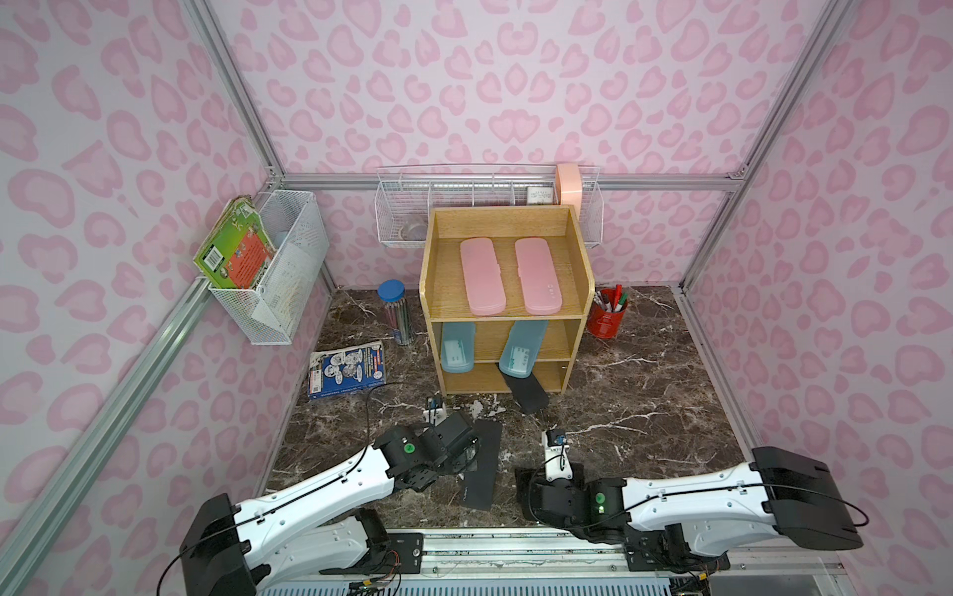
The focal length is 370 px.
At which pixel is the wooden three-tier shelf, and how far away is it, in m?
(507, 293), 0.777 m
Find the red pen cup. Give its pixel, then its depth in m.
(605, 312), 1.033 m
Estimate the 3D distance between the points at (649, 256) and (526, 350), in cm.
61.7
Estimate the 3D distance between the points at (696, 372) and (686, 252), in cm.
39.1
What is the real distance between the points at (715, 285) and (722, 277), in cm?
5.3
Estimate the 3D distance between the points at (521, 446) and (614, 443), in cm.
22.5
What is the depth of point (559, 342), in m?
0.88
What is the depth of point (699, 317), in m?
1.21
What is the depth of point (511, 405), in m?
0.97
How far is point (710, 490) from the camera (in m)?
0.48
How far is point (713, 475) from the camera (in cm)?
48.6
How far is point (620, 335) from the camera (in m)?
1.11
